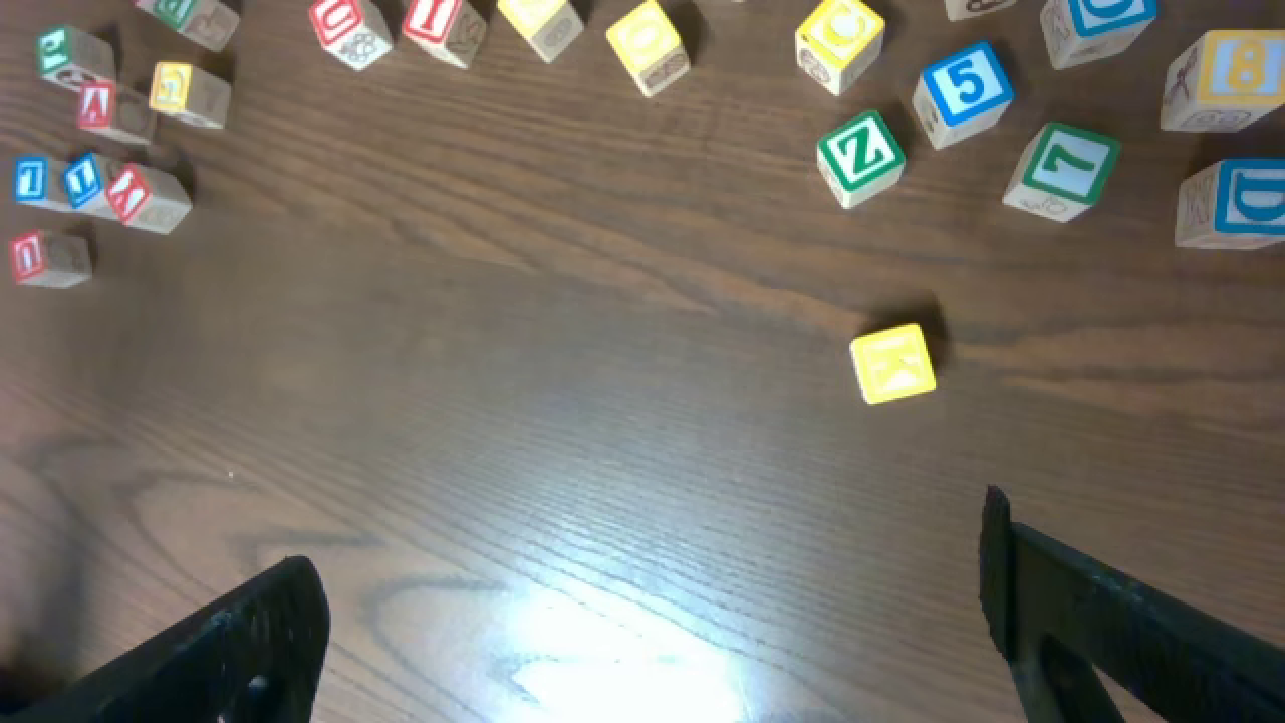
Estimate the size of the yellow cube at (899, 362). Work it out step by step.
Actual span ≈ 3.1 cm
Edge pixels: (858, 374), (928, 355)
Span in the image = √((928 - 858)² + (374 - 355)²) = 73 px
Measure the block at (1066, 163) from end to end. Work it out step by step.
Actual span ≈ 3.8 cm
Edge pixels: (1044, 215), (1081, 129)
Span in the image = √((1081 - 1044)² + (215 - 129)²) = 94 px
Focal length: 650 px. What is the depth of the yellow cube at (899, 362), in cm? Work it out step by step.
Depth = focal length · actual span / span in the image = 650 · 3.1 / 73 = 27.6 cm
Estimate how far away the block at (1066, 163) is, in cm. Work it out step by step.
Depth = focal length · actual span / span in the image = 650 · 3.8 / 94 = 26.3 cm
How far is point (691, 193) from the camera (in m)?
0.350
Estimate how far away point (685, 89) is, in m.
0.352
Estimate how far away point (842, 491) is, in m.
0.325
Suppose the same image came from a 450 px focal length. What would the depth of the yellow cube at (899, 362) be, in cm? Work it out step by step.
Depth = focal length · actual span / span in the image = 450 · 3.1 / 73 = 19.1 cm
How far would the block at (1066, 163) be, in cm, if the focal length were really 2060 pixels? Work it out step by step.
Depth = focal length · actual span / span in the image = 2060 · 3.8 / 94 = 83.3 cm
